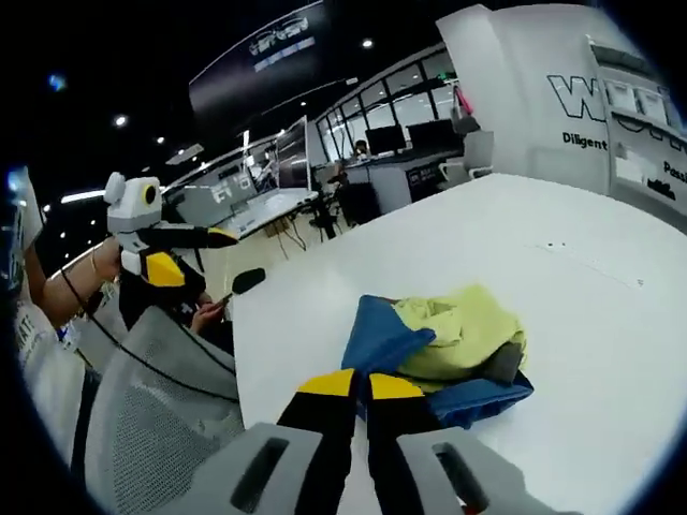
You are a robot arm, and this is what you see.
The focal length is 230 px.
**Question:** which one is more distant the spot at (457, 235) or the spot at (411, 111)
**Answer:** the spot at (411, 111)

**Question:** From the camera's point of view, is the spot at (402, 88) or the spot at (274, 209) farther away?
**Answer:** the spot at (402, 88)

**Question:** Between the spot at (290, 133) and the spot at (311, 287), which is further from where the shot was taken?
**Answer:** the spot at (290, 133)

